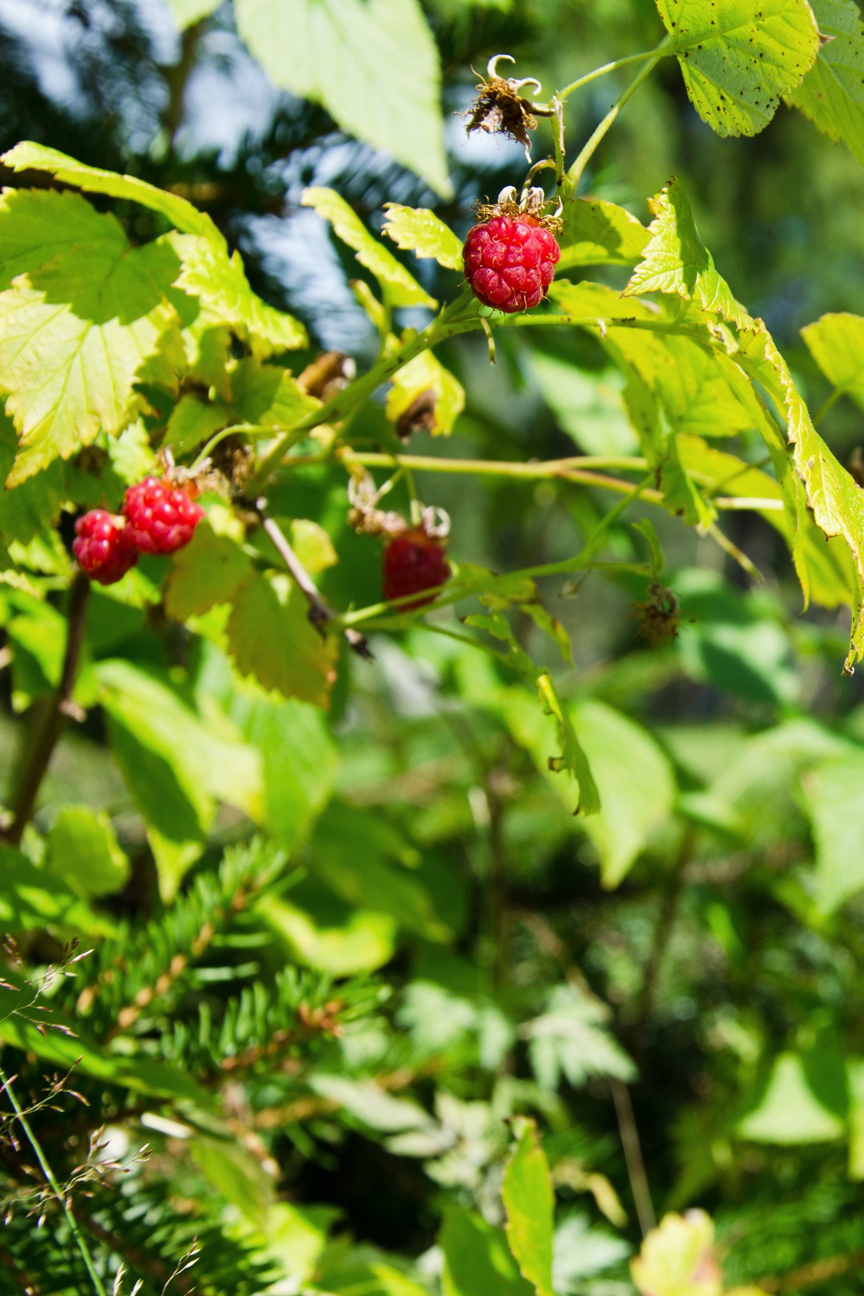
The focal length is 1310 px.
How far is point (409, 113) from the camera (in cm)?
32.2
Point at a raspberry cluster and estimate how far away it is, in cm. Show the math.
Position in the image: (135, 529)
Edges: (78, 560), (191, 499)
Size in the image = √((191 - 78)² + (560 - 499)²) = 128 px
Actual size ≈ 2.2 cm
Distance from the camera = focal length · actual size / size in the image = 1310 · 2.2 / 128 = 22.5 cm
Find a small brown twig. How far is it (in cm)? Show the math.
Position in the image: (309, 586)
Edges: (256, 500), (365, 659)
Size in the image = √((365 - 256)² + (659 - 500)²) = 193 px
Actual size ≈ 3.6 cm
Distance from the camera = focal length · actual size / size in the image = 1310 · 3.6 / 193 = 24.4 cm
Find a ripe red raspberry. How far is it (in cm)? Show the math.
Position in the image: (510, 262)
Edges: (489, 304), (531, 216)
Size in the image = √((531 - 489)² + (304 - 216)²) = 98 px
Actual size ≈ 1.5 cm
Distance from the camera = focal length · actual size / size in the image = 1310 · 1.5 / 98 = 20.1 cm
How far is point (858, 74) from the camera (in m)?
0.233
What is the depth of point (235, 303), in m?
0.227
